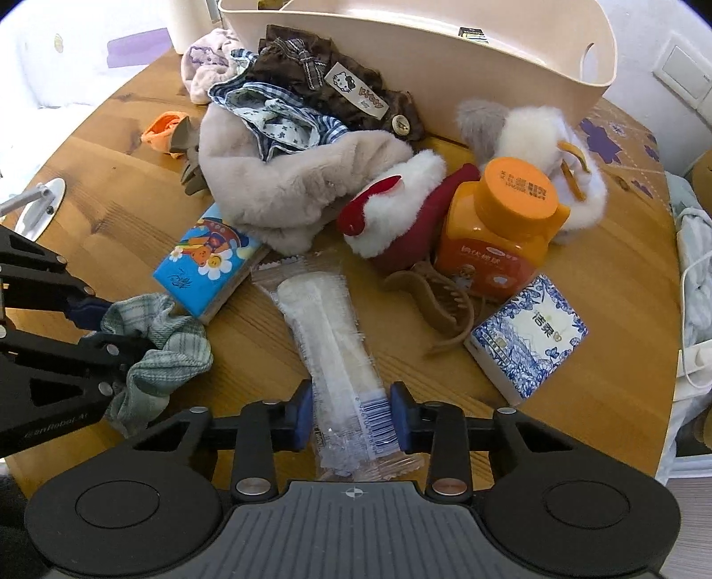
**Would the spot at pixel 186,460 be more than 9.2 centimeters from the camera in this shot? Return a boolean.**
false

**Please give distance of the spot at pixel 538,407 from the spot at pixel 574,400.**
2.7 centimeters

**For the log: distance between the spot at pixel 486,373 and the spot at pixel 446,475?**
10.9 centimeters

